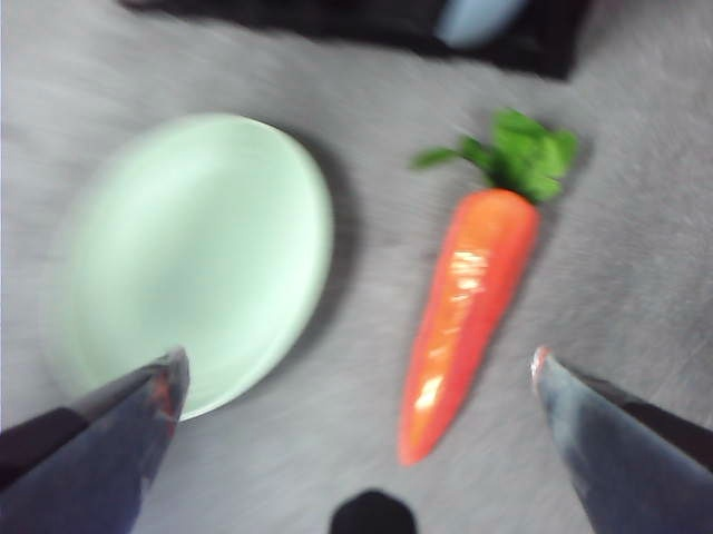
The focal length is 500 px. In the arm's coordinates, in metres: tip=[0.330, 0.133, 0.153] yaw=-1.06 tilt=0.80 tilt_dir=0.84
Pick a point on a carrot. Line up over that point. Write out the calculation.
Carrot: at (468, 304)
Where the gripper would land: (439, 406)
Error right in the image ≈ 0.018 m
Error up in the image ≈ 0.045 m
Image right, in the arm's axes = (cos(yaw), sin(yaw)) = (cos(-1.06), sin(-1.06)) = (0.489, -0.872)
Image up, in the arm's axes = (-sin(yaw), cos(yaw)) = (0.872, 0.489)
Move = error right × image right + error up × image up = 0.018 × (0.489, -0.872) + 0.045 × (0.872, 0.489) = (0.048, 0.006) m
New position = tip + move = (0.330, 0.133) + (0.048, 0.006) = (0.378, 0.139) m
Distance to move = √(0.048² + 0.006²) = 0.048 m
Already lined up (within 0.02 m)? 0.048 ≥ 0.02, so no
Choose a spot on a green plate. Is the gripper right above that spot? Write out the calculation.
Green plate: at (195, 261)
Where the gripper would land: (439, 406)
Error right in the image ≈ -0.163 m
Error up in the image ≈ 0.099 m
Image right, in the arm's axes = (cos(yaw), sin(yaw)) = (cos(-1.06), sin(-1.06)) = (0.489, -0.872)
Image up, in the arm's axes = (-sin(yaw), cos(yaw)) = (0.872, 0.489)
Move = error right × image right + error up × image up = -0.163 × (0.489, -0.872) + 0.099 × (0.872, 0.489) = (0.007, 0.191) m
New position = tip + move = (0.330, 0.133) + (0.007, 0.191) = (0.337, 0.324) m
Distance to move = √(0.007² + 0.191²) = 0.191 m
Lined up (within 0.02 m)? 0.191 ≥ 0.02, so no
